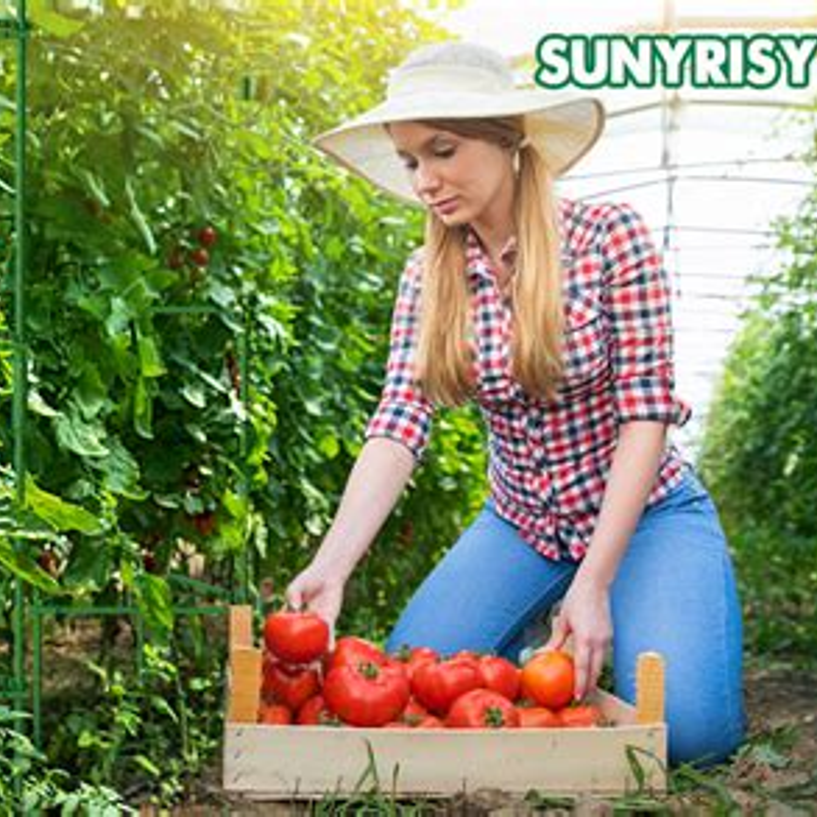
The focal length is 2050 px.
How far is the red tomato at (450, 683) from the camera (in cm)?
354.3
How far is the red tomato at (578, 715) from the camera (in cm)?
348.8
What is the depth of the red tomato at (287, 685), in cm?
359.6
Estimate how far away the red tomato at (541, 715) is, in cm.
345.5
